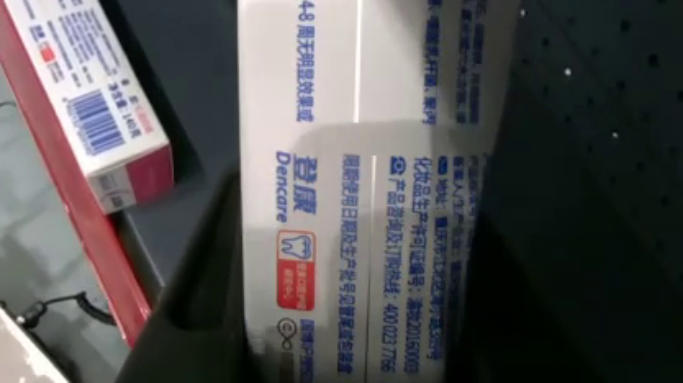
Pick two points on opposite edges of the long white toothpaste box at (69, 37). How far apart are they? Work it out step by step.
Real size ≈ 4.2 cm
Opposite edges: (30, 57), (105, 20)
Size in pixels = √((105 − 30)² + (57 − 20)²) = 84 px
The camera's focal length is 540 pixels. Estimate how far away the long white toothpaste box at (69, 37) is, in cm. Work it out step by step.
Depth = focal length × real size / size in pixels = 540 × 4.2 / 84 = 27.0 cm
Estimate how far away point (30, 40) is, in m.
0.272
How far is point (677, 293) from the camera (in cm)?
35.0
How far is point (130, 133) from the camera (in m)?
0.265
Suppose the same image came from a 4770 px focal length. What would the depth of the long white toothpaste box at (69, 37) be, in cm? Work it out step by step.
Depth = focal length × real size / size in pixels = 4770 × 4.2 / 84 = 238.5 cm
